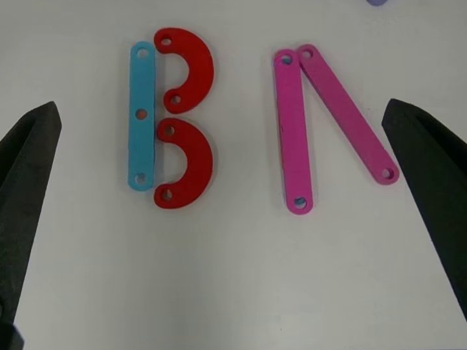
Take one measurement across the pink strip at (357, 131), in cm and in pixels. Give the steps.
Real size ≈ 12.9 cm
Opposite edges: (301, 46), (392, 183)
Size in pixels = √((392 − 301)² + (183 − 46)²) = 164 px
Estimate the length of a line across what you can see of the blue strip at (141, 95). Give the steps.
Real size ≈ 12.0 cm
Opposite edges: (140, 190), (143, 41)
Size in pixels = √((143 − 140)² + (190 − 41)²) = 149 px
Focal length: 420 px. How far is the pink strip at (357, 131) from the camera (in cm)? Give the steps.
Distance = focal length × real size ÷ size in pixels = 420 × 12.9 ÷ 164 = 33.0 cm
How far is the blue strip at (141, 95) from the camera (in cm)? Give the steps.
Distance = focal length × real size ÷ size in pixels = 420 × 12.0 ÷ 149 = 33.8 cm
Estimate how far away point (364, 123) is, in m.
0.327
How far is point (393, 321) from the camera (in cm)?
30.6
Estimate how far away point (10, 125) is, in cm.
34.9
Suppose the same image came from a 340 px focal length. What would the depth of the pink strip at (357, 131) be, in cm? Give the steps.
Distance = focal length × real size ÷ size in pixels = 340 × 12.9 ÷ 164 = 26.7 cm
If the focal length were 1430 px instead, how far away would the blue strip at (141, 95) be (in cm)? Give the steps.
Distance = focal length × real size ÷ size in pixels = 1430 × 12.0 ÷ 149 = 115.2 cm
